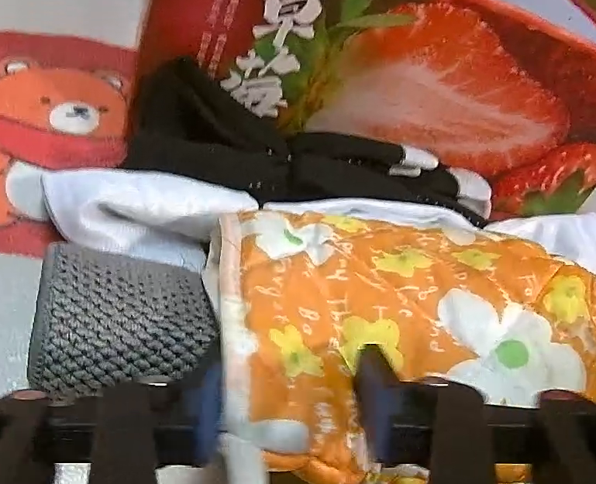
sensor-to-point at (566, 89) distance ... 282 mm
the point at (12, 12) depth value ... 324 mm
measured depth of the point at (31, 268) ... 212 mm
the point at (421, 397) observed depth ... 104 mm
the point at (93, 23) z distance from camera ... 344 mm
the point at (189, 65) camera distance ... 244 mm
